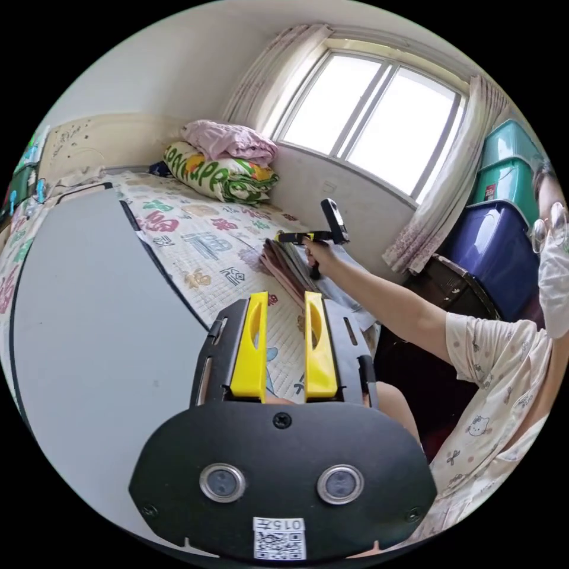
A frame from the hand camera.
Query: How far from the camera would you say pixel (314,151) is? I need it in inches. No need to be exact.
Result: About 48 inches.
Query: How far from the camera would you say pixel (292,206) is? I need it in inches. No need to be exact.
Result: About 59 inches.
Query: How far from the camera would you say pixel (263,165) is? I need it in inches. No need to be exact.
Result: About 50 inches.
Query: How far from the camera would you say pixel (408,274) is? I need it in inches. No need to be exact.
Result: About 41 inches.
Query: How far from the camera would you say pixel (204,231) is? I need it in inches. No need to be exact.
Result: About 26 inches.
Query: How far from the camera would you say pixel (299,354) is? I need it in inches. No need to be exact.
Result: About 15 inches.
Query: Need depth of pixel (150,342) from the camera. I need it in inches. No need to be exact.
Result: About 9 inches.
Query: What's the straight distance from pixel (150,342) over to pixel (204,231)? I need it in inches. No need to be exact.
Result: About 23 inches.
